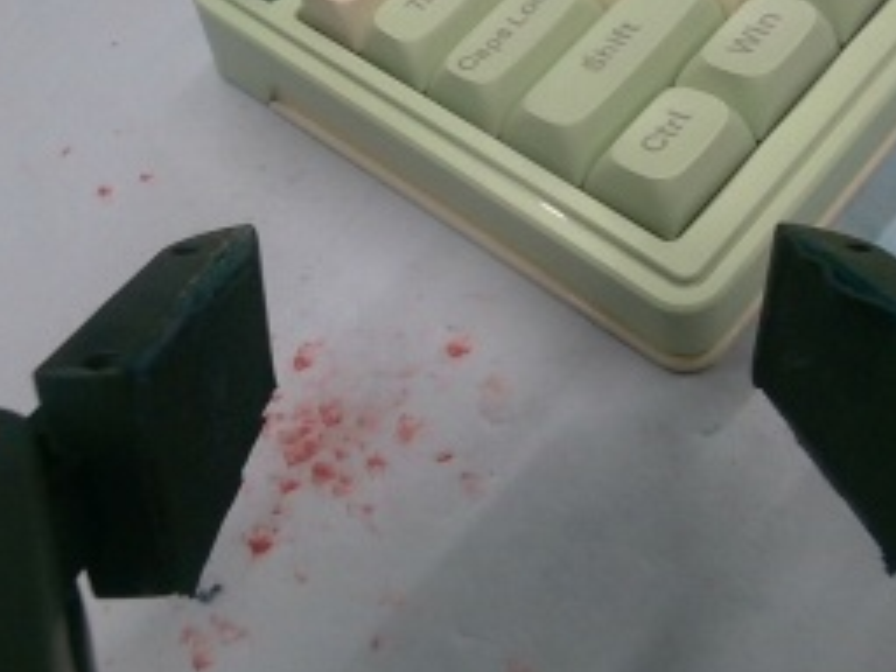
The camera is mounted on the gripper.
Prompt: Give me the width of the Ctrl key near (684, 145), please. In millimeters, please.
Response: Approximately 22 millimeters.

